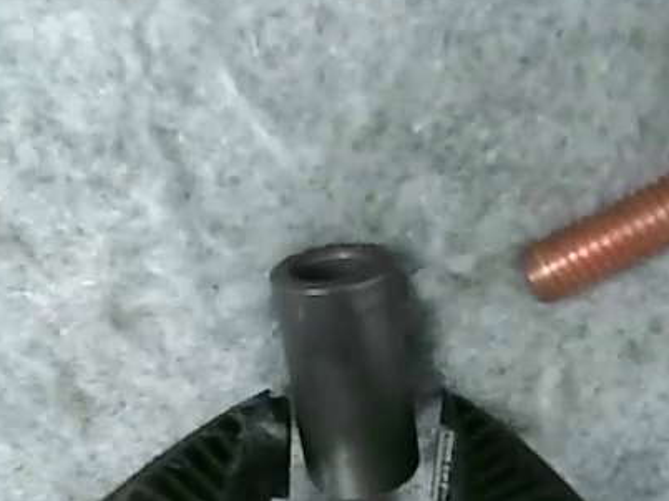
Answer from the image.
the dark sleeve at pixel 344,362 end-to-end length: 4 cm
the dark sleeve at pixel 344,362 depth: 11 cm
